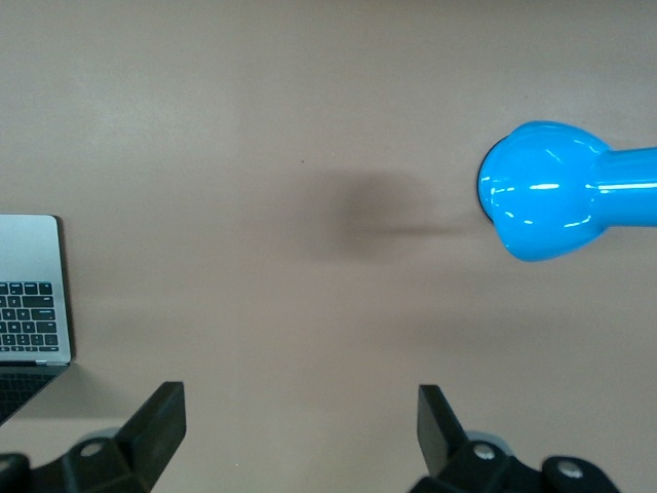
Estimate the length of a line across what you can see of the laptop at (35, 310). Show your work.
Real size: about 23.1 cm
Edge pixels: (35, 215), (35, 393)
Size in pixels = 393 - 215 = 178 px
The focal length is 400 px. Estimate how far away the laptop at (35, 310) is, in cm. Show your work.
Distance = focal length * real size / size in pixels = 400 * 23.1 / 178 = 51.9 cm
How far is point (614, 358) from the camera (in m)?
0.598
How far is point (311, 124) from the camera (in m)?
0.524
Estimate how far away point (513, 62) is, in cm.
51.9
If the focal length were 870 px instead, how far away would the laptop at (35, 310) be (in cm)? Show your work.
Distance = focal length * real size / size in pixels = 870 * 23.1 / 178 = 112.9 cm
